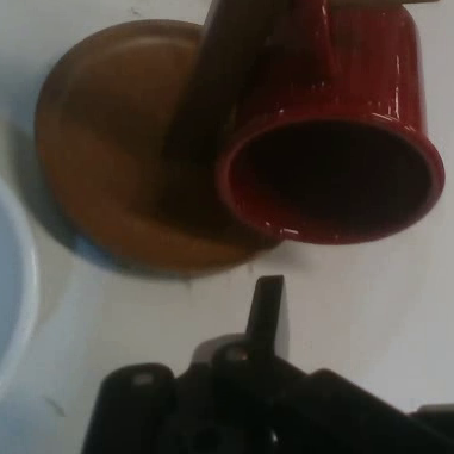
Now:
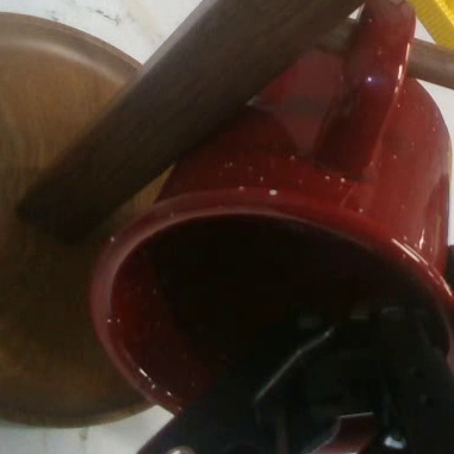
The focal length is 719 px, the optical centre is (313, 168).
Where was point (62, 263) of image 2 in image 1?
[200, 176]
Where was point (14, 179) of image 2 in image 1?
[153, 135]
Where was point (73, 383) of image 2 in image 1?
[232, 241]
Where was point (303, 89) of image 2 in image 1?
[289, 34]
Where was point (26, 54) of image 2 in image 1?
[128, 51]
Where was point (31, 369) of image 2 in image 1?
[205, 241]
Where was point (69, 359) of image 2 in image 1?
[225, 229]
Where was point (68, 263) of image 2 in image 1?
[203, 175]
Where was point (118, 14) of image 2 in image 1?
out of view
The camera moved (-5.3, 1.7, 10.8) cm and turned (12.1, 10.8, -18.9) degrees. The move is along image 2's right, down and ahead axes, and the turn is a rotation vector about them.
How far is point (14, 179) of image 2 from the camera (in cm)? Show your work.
In image 1: (153, 135)
Lens distortion: small
With the camera's turn undone = (153, 135) rotated by (-12.1, -10.8, 18.9) degrees = (-1, 211)
Shift in y = 211 - 179 = 32 px
Pixels from centre = 211 - 168 = 43 px
Depth = (focal length × move down - pixels from centre × move ahead) / shift = (719 × 1.7 - 43 × 10.8) / 32 = (1222.3 - 464.4) / 32 = 757.9 / 32 = 23.7 cm
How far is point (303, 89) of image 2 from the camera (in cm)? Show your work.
In image 1: (289, 34)
Lens distortion: small
With the camera's turn undone = (289, 34) rotated by (-12.1, -10.8, 18.9) degrees = (175, 161)
Shift in x = 175 - 303 = -128 px
Pixels from centre = 175 - 313 = -138 px
Depth = (focal length × move right - pixels from centre × move ahead) / shift = (719 × (-5.3) - (-138) × 10.8) / (-128) = (-3810.7 - (-1490.4)) / (-128) = -2320.3 / (-128) = 18.1 cm
